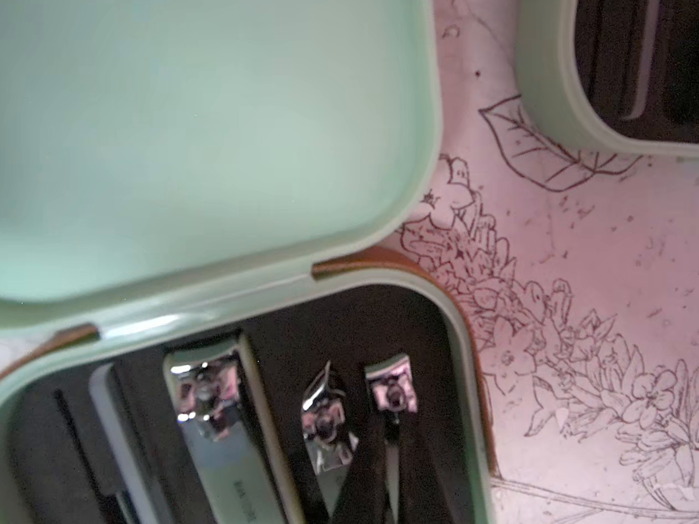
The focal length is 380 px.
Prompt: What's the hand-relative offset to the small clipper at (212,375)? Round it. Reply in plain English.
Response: Move 4 cm to the left, 2 cm up and 0 cm back.

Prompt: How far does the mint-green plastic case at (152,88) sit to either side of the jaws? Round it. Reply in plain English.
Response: 5 cm to the left, approximately.

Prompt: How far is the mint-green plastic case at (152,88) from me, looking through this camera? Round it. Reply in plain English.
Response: Approximately 8 cm.

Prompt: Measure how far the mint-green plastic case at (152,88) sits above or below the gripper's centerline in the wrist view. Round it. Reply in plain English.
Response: A correction of 8 cm up.

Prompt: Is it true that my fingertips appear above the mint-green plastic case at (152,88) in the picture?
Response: No.

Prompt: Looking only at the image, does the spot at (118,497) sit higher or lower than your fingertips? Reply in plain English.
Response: In the image, the spot at (118,497) appears lower than the fingertips.

